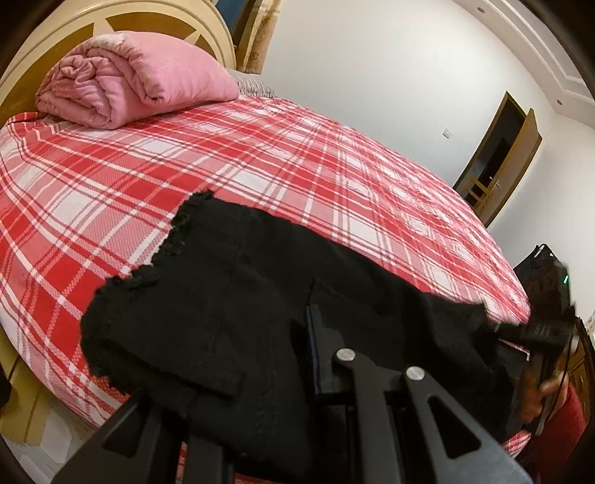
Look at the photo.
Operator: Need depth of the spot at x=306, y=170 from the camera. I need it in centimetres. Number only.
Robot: 39.5
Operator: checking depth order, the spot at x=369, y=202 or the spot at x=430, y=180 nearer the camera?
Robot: spot at x=369, y=202
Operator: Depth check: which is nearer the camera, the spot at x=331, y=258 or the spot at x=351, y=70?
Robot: spot at x=331, y=258
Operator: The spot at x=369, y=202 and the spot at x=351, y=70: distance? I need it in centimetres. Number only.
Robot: 188.3
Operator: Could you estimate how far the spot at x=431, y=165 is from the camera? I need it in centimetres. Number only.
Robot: 201.9
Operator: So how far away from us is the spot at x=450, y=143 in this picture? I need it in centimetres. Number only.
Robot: 181.3
